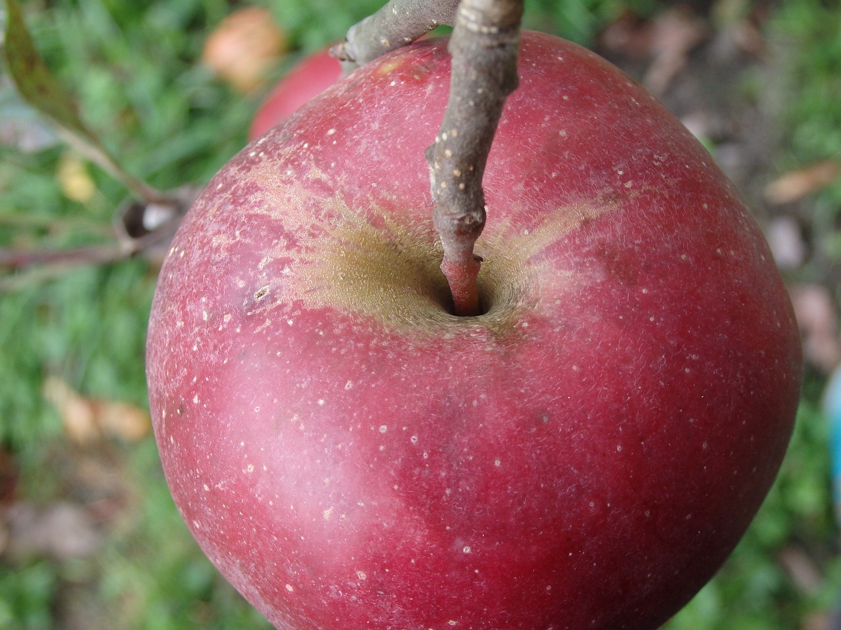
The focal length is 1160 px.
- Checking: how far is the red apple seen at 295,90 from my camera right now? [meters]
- 0.261 meters
